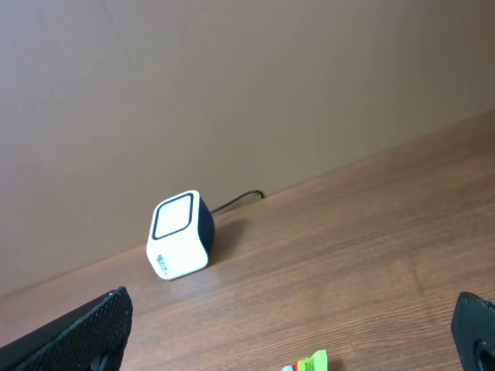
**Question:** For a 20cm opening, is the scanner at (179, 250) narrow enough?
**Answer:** yep

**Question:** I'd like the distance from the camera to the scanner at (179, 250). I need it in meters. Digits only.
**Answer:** 0.494

